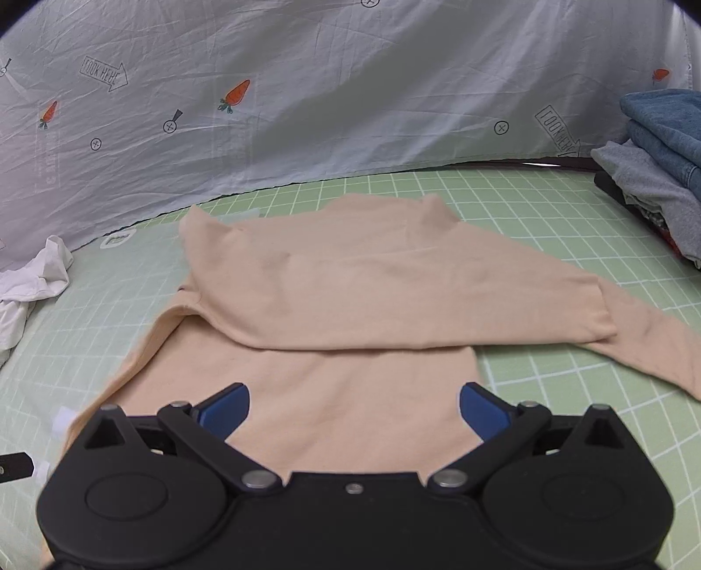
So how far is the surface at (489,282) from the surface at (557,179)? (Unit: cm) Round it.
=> 37cm
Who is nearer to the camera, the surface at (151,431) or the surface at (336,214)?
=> the surface at (151,431)
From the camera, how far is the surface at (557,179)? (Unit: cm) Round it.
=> 48cm
